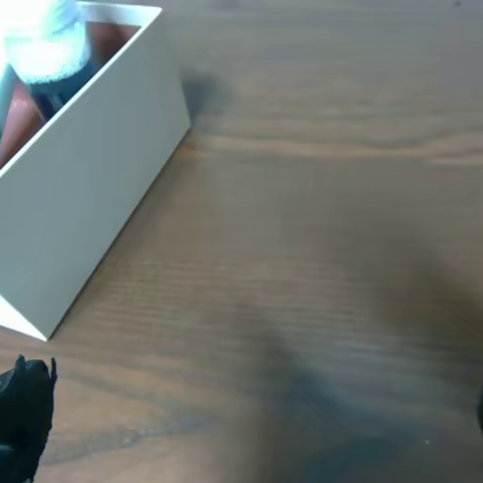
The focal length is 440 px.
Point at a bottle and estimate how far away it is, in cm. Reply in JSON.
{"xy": [47, 42], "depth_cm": 22.5}
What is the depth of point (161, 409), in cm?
20.8
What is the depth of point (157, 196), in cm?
29.6
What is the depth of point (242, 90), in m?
0.365
